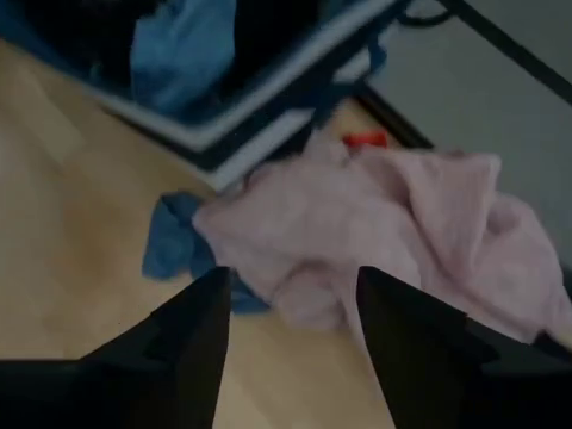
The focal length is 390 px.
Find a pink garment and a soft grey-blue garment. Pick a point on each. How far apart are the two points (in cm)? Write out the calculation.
Pink garment: at (337, 210), depth ≈ 37.7 cm
Soft grey-blue garment: at (184, 43), depth ≈ 24.2 cm
Difference in the image plane ≈ 16.1 cm
Depth difference = 37.7 - 24.2 = 13.5 cm
Total distance = √(difference in the image plane² + depth difference²) = √(16.1² + 13.5²) = 21.0 cm
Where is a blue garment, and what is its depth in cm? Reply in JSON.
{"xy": [178, 250], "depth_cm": 43.8}
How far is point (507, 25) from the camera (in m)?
1.378
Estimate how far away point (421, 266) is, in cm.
39.8
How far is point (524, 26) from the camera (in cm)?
137.7
